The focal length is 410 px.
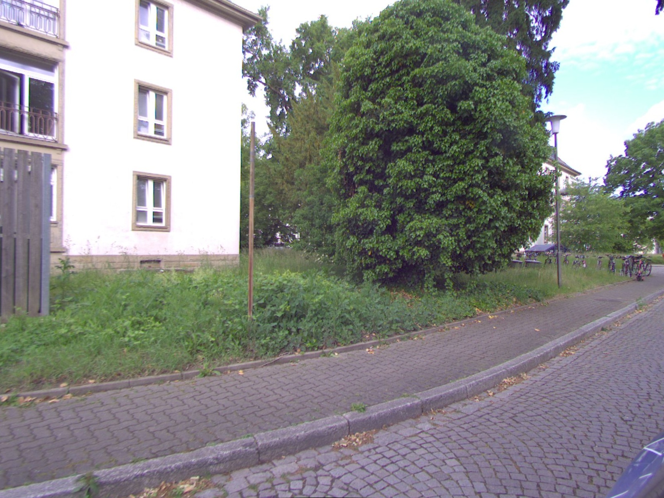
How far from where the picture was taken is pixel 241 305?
579 cm

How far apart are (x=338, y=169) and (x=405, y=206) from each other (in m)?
1.80

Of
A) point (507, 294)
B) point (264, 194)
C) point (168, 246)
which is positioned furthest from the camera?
point (264, 194)

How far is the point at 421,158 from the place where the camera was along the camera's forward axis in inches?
336

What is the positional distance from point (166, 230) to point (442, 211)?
12362 mm

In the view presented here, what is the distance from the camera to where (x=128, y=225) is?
627 inches

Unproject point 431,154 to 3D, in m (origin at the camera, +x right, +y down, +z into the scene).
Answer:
(2.05, -1.89, 8.52)

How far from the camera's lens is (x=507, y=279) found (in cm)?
1340

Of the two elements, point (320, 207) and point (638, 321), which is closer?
point (638, 321)

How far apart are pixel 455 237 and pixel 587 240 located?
4445 centimetres

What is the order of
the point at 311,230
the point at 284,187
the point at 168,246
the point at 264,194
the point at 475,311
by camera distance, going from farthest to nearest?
the point at 264,194, the point at 284,187, the point at 168,246, the point at 311,230, the point at 475,311

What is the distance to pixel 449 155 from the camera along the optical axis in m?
8.45

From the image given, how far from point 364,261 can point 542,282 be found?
23.5 ft

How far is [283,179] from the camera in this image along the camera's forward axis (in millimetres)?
21242

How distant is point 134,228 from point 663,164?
61195mm

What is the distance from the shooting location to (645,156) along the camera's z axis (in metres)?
52.0

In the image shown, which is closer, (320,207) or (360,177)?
(360,177)

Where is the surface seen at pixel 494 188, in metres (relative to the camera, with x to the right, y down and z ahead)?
(3.36, -1.21, 8.56)

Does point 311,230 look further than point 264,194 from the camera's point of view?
No

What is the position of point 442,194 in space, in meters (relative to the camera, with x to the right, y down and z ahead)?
(2.33, -1.11, 8.68)

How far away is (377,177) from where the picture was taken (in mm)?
9392

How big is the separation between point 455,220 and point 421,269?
1546 mm

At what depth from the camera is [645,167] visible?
51156mm
